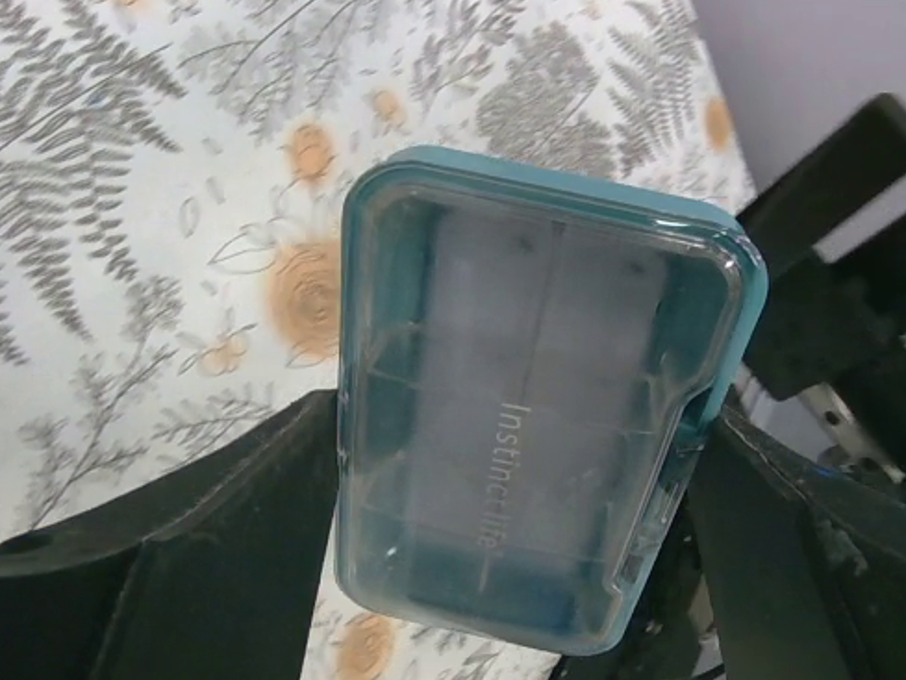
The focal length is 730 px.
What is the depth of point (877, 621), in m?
0.070
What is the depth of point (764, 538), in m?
0.100
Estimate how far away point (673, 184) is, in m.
0.485
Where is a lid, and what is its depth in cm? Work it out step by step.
Location: (545, 325)
Opposite edges: (342, 364), (701, 442)
Size in the image = √((701 - 342)² + (442 - 364)²) = 367 px
True size ≈ 6.4 cm
Depth = focal length · true size / size in the image = 730 · 6.4 / 367 = 12.7 cm
